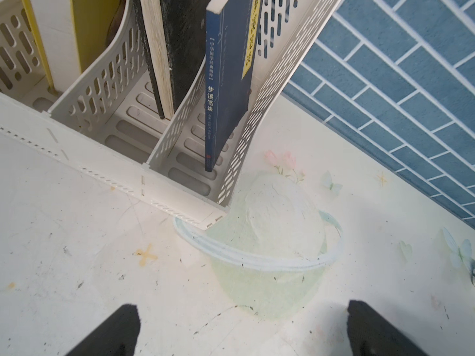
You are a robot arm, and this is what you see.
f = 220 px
> Which one's closer to the fingers, the white storage box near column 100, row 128 or the blue book?
the blue book
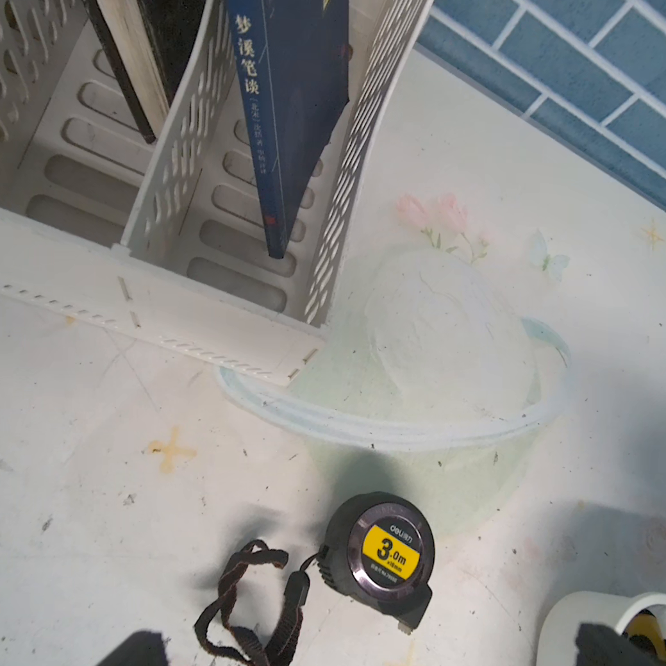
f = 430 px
> Which one's closer to the fingers, the blue book or the white storage box near column 107, row 227?
the blue book
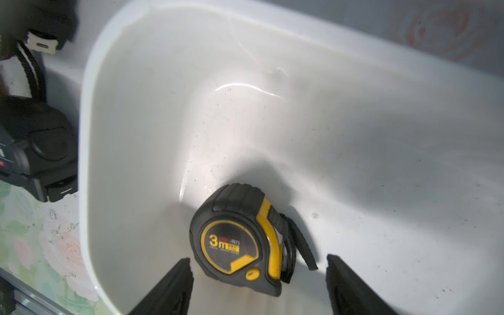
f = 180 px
> Which one's closer to the fingers, the black tape measure or the white storage box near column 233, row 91?
the black tape measure
